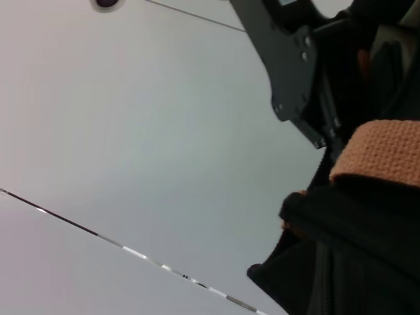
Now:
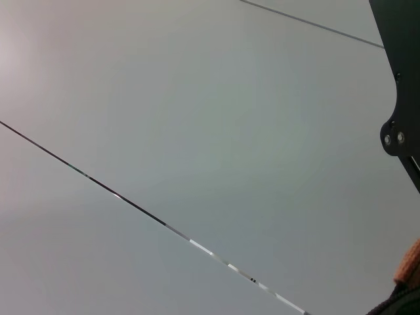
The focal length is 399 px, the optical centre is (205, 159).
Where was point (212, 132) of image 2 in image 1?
[136, 137]
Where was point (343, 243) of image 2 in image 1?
[267, 230]
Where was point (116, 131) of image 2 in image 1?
[36, 144]
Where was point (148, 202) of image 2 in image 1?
[76, 213]
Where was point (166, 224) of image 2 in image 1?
[98, 234]
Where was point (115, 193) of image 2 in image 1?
[39, 207]
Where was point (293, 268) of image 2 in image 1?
[224, 260]
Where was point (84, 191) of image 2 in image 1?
[5, 210]
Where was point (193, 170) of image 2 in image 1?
[120, 177]
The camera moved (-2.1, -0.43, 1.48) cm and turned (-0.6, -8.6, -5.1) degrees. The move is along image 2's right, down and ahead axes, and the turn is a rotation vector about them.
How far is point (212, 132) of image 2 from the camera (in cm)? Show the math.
In image 1: (136, 137)
Lens distortion: small
Without the rotation = (136, 137) rotated by (0.6, 8.6, 5.1) degrees = (199, 130)
Parallax in x = 199 − 212 = -13 px
Pixels from centre = 199 − 205 = -6 px
Depth = (focal length × move right − pixels from centre × move ahead) ÷ parallax = (399 × (-2.1) − (-6) × 1.48) ÷ (-13) = (-837.9 − (-8.88)) ÷ (-13) = -829.02 ÷ (-13) = 63.8 cm
